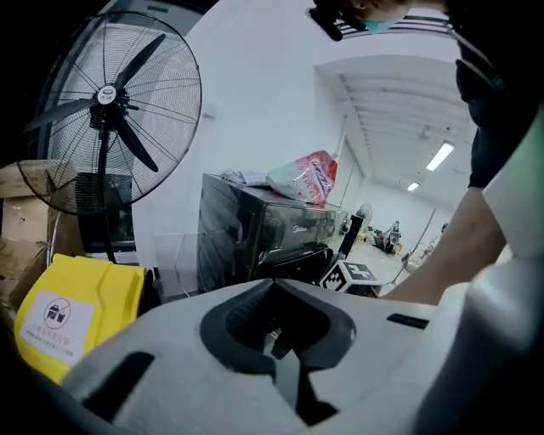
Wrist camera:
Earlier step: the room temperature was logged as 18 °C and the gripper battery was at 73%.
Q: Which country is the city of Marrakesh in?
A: Morocco
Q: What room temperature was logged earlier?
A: The room temperature was logged as 18 °C.
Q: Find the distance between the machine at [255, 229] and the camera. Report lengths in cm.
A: 22.4
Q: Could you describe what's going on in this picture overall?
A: This is a wide-angle view of a white-walled indoor room, seen from just behind a gripper with dark jaws. A big black fan and a bright yellow object with a sign on it are on the left, and a dark Midea appliance with a colourful plastic package on top is in the middle. A person wearing a face mask is partly visible on the right, with ceiling lights and some clutter further back.
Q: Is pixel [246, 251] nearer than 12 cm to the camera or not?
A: no
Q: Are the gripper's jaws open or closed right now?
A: They look open.
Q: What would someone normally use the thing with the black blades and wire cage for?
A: It is used to move air around and keep people cool.
